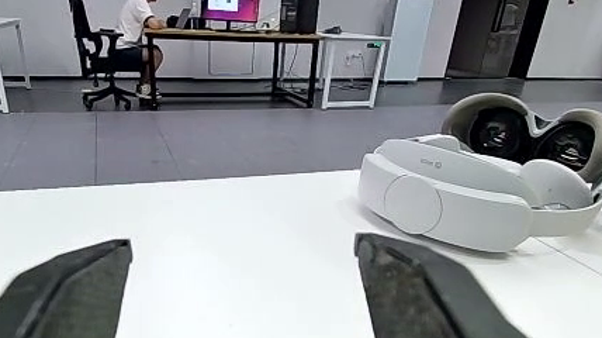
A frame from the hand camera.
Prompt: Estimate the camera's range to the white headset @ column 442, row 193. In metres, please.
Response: About 0.341m.

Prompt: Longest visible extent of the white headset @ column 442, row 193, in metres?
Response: About 0.197m.

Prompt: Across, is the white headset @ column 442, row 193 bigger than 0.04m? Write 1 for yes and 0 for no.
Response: 1

